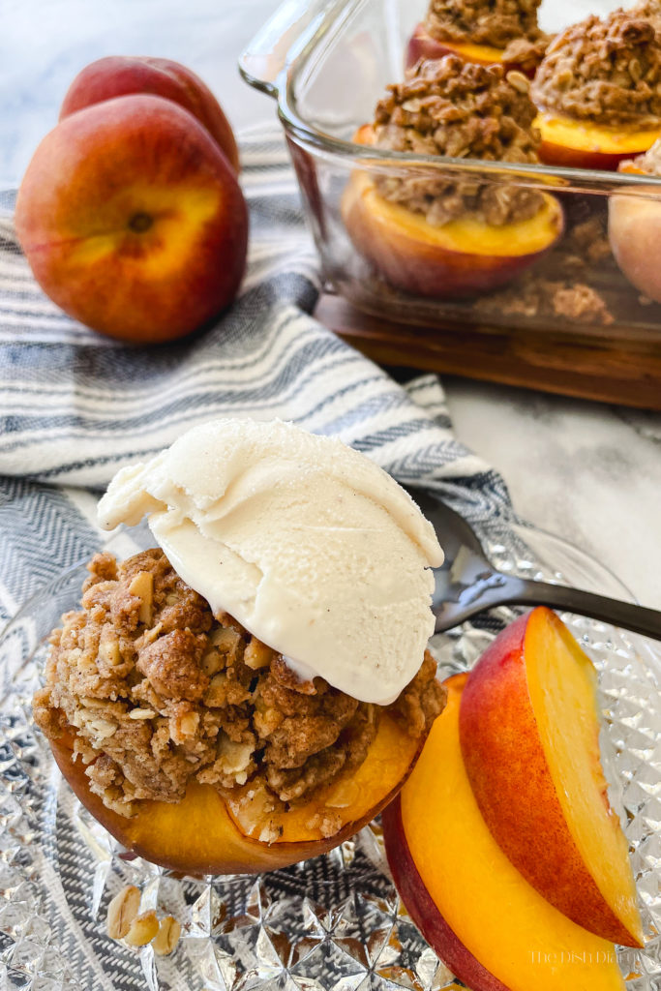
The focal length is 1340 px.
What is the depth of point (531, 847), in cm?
25.3
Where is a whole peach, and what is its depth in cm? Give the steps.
Pixel: (133, 220)
Opposite edges: (81, 111), (187, 333)
Apparent size = √((187 - 81)² + (333 - 111)²) = 246 px
Physical size ≈ 7.1 cm
Depth = focal length × physical size / apparent size = 1340 × 7.1 / 246 = 38.7 cm
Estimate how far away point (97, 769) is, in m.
0.255
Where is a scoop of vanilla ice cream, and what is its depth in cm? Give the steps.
Pixel: (294, 547)
Opposite edges: (158, 455), (425, 639)
Apparent size = √((425 - 158)² + (639 - 455)²) = 324 px
Physical size ≈ 6.2 cm
Depth = focal length × physical size / apparent size = 1340 × 6.2 / 324 = 25.6 cm
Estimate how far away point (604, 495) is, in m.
0.372
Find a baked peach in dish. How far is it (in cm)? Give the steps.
Pixel: (215, 682)
Opposite edges: (171, 868), (322, 440)
Apparent size = √((322 - 171)² + (868 - 440)²) = 454 px
Physical size ≈ 8.7 cm
Depth = focal length × physical size / apparent size = 1340 × 8.7 / 454 = 25.7 cm
